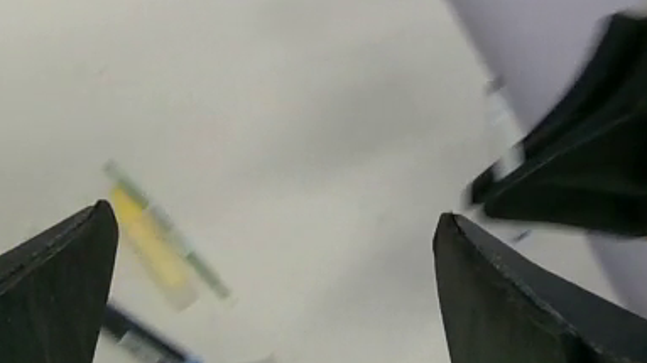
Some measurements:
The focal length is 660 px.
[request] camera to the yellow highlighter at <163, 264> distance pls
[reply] The depth of the yellow highlighter at <163, 264> is 49.9 centimetres.
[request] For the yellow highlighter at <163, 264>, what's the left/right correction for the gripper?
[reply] The left-right offset of the yellow highlighter at <163, 264> with respect to the end effector is 10.1 centimetres left.
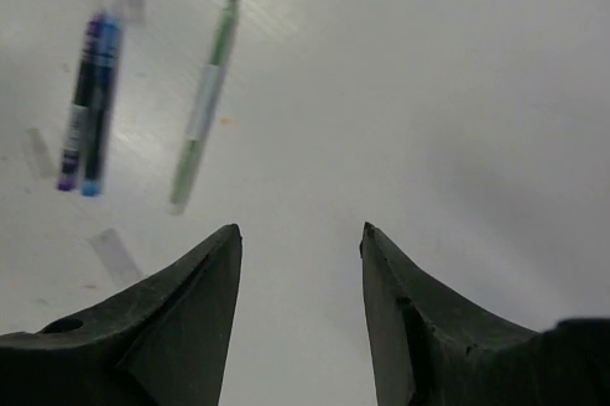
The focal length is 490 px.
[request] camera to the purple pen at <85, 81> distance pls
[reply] The depth of the purple pen at <85, 81> is 30.3 centimetres.
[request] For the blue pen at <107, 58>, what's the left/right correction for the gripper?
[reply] The left-right offset of the blue pen at <107, 58> with respect to the end effector is 12.6 centimetres left.
